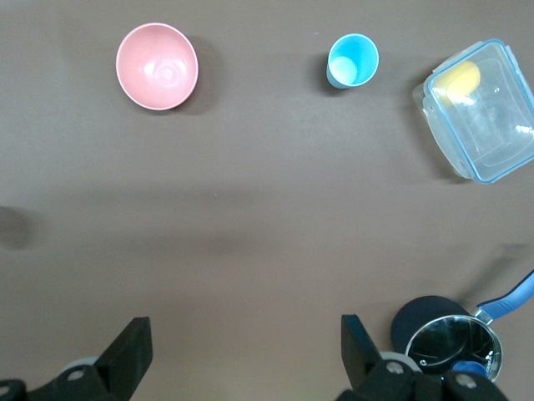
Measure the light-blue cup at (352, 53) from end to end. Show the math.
True size ≈ 9.1 cm
Endpoints: (352, 33), (352, 87)
Size in pixels = 87 - 33 = 54 px
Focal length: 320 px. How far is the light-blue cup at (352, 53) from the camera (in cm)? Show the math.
Depth = focal length · true size / size in pixels = 320 · 9.1 / 54 = 53.9 cm
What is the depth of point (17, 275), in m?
0.64
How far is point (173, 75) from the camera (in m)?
0.56
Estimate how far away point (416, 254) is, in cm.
61.7
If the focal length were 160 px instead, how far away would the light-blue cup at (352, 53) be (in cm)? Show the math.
Depth = focal length · true size / size in pixels = 160 · 9.1 / 54 = 27.0 cm
